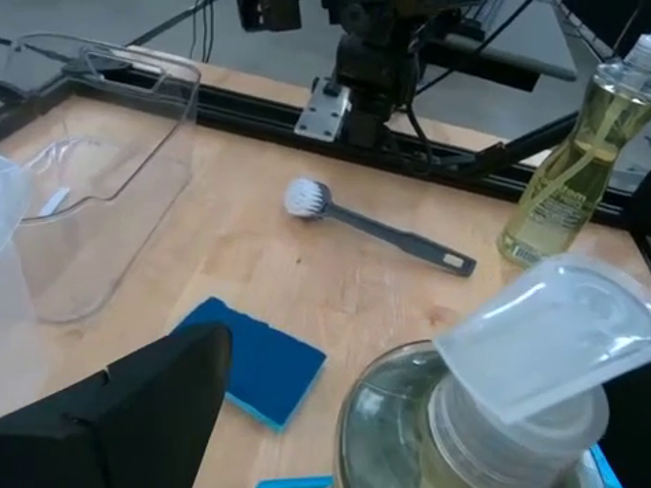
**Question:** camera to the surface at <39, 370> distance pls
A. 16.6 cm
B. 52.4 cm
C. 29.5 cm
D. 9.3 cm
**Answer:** C.

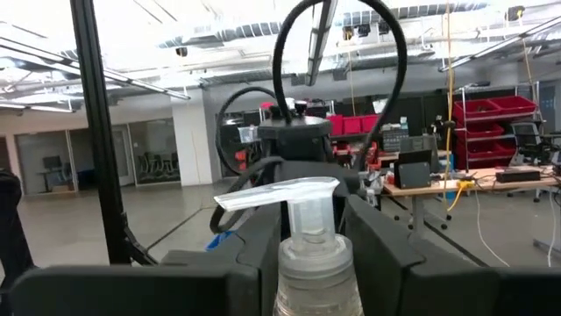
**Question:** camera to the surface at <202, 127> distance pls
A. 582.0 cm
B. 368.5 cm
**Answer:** A.

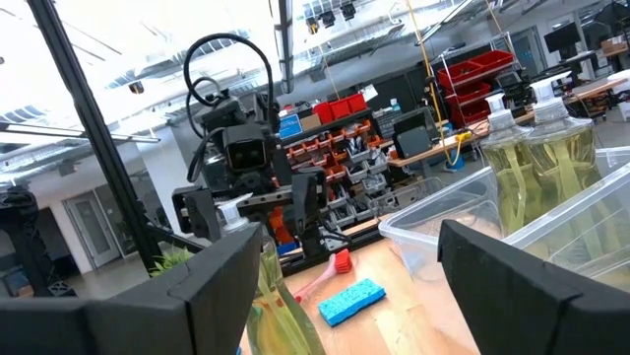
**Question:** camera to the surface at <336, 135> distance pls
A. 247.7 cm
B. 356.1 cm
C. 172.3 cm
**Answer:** A.

